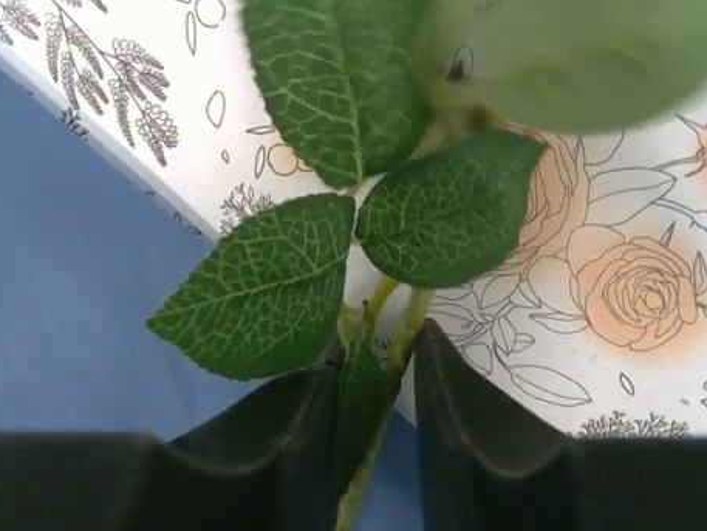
1. How far back from the lens is the point at 124,177? No need to be exact. Don't use digits.
Sixteen centimetres.
2. How far back from the lens is the point at 333,123? No need to be exact. Don't use digits.
Ten centimetres.
3. How far back from the lens is the point at 322,404? No need to be exact. Don't use digits.
Nine centimetres.
4. How far back from the lens is the point at 416,299? No need to be exact. Don't use digits.
Fourteen centimetres.
5. How far back from the lens is the point at 664,418? No need to be exact. Don't use digits.
Fourteen centimetres.
6. How far back from the lens is the point at 0,381? No need to be exact. Don't use digits.
Eighteen centimetres.
7. Estimate the camera's range to the point at 590,5. No need to be exact. Don't use digits.
Eight centimetres.
8. Using depth, how far is the point at 590,5 from the point at 664,418? No need to be exact. Don't use digits.
Ten centimetres.
